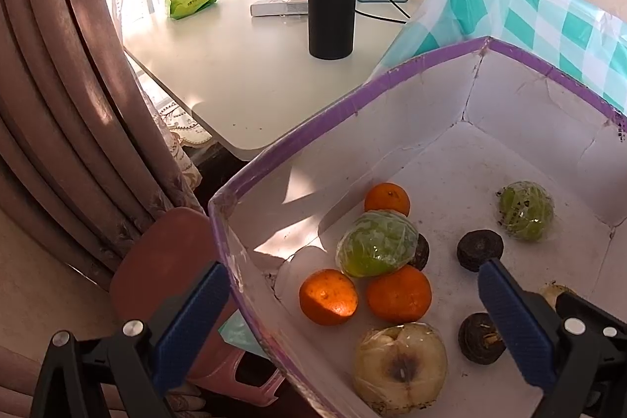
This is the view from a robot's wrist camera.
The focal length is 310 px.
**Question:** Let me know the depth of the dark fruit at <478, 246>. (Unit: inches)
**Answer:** 9.2 in from the camera.

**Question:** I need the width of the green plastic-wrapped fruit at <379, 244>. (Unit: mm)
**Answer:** I'd say 55 mm.

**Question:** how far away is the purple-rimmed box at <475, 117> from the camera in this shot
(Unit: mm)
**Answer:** Looks like 343 mm.

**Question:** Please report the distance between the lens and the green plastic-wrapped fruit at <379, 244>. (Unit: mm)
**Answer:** Roughly 199 mm from the viewpoint.

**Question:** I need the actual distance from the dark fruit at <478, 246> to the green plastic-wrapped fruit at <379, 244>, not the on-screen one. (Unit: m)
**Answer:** About 0.093 m, straight-line.

